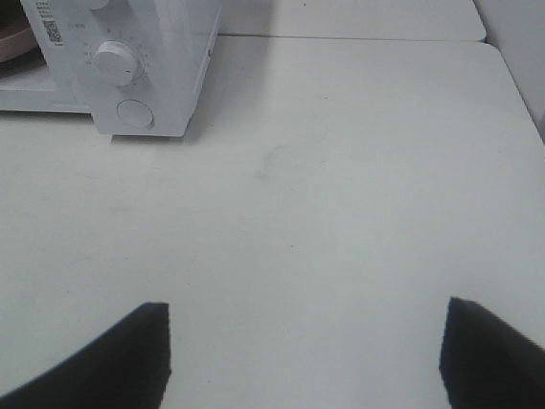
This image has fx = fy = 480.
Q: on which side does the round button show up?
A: Left
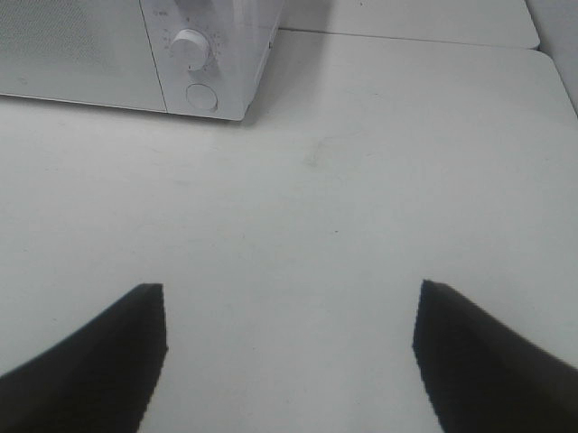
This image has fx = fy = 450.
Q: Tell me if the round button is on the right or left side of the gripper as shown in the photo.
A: Left
